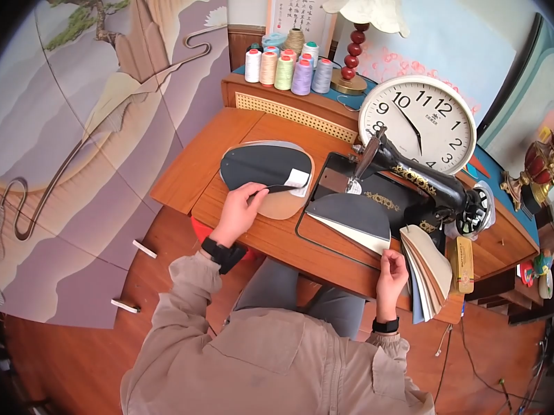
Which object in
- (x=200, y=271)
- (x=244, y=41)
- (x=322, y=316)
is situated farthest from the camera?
(x=244, y=41)

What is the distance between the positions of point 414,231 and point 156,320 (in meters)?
0.578

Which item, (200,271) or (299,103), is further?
(299,103)

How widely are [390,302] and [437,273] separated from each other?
15.9 cm

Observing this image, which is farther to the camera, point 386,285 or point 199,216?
point 199,216

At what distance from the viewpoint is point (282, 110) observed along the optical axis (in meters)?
0.641

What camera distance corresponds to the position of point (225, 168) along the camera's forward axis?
0.506 meters

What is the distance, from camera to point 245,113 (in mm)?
669

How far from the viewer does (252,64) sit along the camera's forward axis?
53.0 centimetres

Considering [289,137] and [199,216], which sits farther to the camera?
[289,137]

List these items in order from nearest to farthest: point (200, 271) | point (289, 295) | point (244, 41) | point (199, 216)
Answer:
point (200, 271), point (199, 216), point (289, 295), point (244, 41)

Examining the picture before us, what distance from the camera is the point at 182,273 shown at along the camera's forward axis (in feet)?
1.122

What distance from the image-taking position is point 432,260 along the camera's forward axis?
0.401 meters

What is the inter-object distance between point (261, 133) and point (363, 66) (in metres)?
0.482

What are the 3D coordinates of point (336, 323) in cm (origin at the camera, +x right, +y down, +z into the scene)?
(17.9, 35.5, 56.4)

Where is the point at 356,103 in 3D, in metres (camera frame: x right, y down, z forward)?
(0.238, -0.321, 0.565)

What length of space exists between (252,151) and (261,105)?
0.236m

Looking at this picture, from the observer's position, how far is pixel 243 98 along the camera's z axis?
65.6 cm

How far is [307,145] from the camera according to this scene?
1.934ft

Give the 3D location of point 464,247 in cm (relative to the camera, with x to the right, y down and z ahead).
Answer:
(52.0, 10.7, 41.3)

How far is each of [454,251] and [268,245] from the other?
50.6cm

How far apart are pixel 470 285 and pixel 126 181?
1.406 meters

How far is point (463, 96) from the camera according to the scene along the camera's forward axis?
487mm
